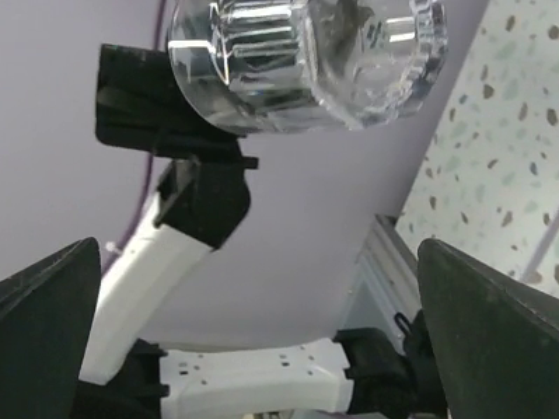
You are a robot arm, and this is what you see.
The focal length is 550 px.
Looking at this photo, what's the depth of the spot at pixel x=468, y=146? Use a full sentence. The spot at pixel x=468, y=146 is at a depth of 69.1 cm.
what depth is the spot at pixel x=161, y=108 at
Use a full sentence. The z-distance from the camera to the spot at pixel x=161, y=108 is 37.1 cm.
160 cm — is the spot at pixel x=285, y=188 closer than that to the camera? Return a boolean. true
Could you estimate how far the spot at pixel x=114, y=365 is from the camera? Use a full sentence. In camera coordinates, the spot at pixel x=114, y=365 has a depth of 48.5 cm.
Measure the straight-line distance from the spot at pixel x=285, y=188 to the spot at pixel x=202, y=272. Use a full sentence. The straight-line distance between the spot at pixel x=285, y=188 and the spot at pixel x=202, y=272 is 18.7 cm.
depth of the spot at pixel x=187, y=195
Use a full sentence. Along the camera's viewing axis, the spot at pixel x=187, y=195 is 41.4 cm out.
